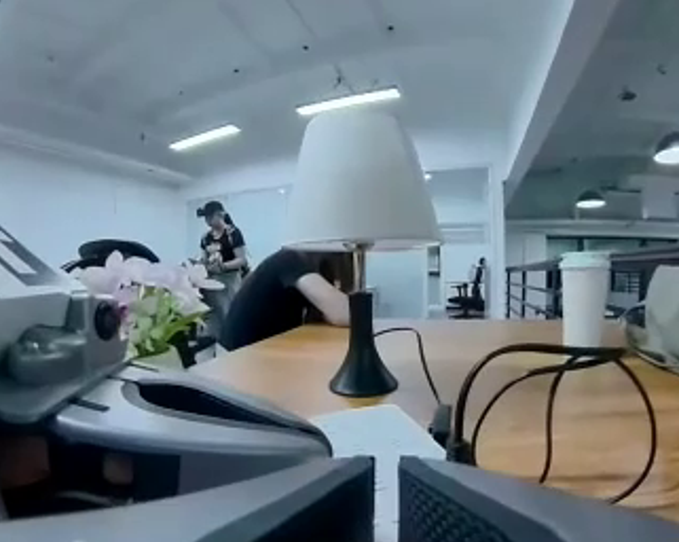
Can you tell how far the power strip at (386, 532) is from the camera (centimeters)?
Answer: About 14.3 centimeters.
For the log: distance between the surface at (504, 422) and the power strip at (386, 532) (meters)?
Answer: Estimated: 0.199 meters.
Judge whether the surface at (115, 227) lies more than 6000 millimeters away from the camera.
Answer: Nope.
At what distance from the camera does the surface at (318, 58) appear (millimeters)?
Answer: Looks like 3596 millimeters.
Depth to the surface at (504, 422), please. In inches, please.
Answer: About 11.0 inches.
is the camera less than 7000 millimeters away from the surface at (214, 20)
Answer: Yep.
